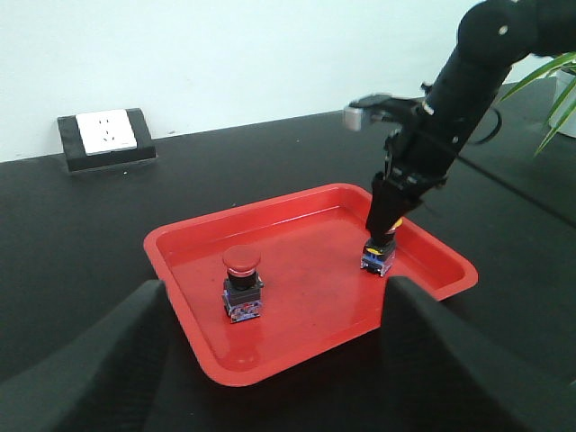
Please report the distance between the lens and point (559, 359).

Around 0.443 m

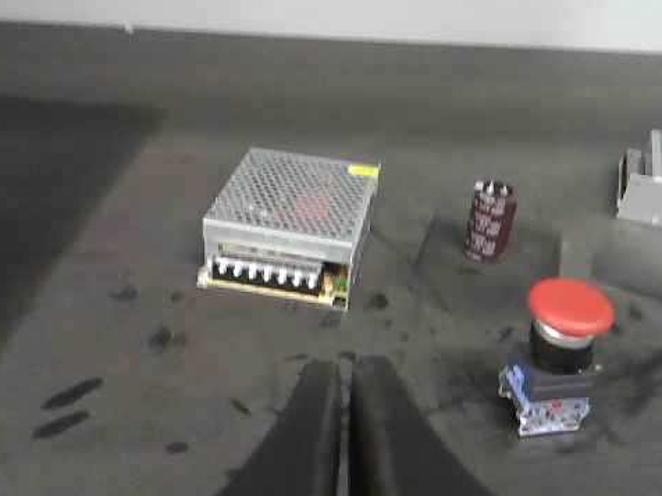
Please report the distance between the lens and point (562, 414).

Around 0.347 m

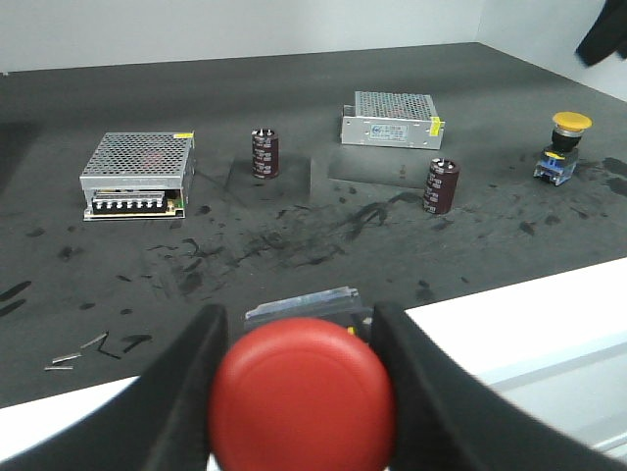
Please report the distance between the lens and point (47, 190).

Around 0.523 m

